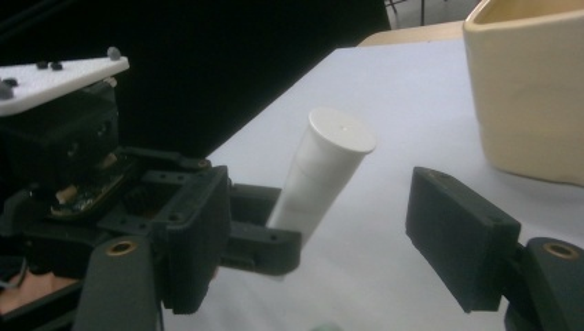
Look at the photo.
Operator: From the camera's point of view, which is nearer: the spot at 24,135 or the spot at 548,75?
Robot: spot at 24,135
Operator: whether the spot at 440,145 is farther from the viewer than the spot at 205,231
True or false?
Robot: true
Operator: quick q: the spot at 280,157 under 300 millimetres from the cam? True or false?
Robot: false
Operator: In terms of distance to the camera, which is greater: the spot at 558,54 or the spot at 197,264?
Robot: spot at 558,54
